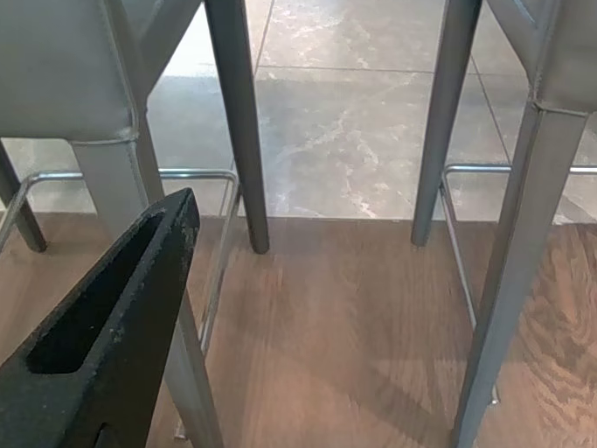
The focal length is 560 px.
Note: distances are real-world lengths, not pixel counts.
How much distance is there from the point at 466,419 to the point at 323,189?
1.943 feet

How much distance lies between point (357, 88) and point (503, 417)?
0.91m

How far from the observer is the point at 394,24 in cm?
169.9

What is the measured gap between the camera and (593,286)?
934 millimetres

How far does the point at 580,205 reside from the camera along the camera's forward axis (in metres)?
1.08

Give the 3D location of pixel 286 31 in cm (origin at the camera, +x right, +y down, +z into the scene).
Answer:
(-3.1, -55.7, 166.4)

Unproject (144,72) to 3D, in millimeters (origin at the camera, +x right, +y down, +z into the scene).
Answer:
(-98, -99, 385)

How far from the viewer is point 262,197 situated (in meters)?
0.93

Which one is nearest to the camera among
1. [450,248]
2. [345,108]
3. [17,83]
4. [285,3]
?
[17,83]

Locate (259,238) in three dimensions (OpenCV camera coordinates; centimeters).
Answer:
(-6.4, 2.5, 99.2)

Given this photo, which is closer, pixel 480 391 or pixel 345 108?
pixel 480 391

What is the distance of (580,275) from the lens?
952 millimetres

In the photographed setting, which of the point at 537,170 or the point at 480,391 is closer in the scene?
the point at 537,170

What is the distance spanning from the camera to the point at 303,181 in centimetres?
117.1

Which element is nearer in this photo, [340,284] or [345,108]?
[340,284]

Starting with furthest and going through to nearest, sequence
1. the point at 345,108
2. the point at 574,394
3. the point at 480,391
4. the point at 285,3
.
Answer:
the point at 285,3, the point at 345,108, the point at 574,394, the point at 480,391

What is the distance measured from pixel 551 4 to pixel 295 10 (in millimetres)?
1520

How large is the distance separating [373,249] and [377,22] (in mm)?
957

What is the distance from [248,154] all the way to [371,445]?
44.8cm

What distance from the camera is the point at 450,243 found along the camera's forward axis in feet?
3.38

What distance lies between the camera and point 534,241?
1.563ft

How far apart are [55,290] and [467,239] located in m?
0.71

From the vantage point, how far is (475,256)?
39.51 inches
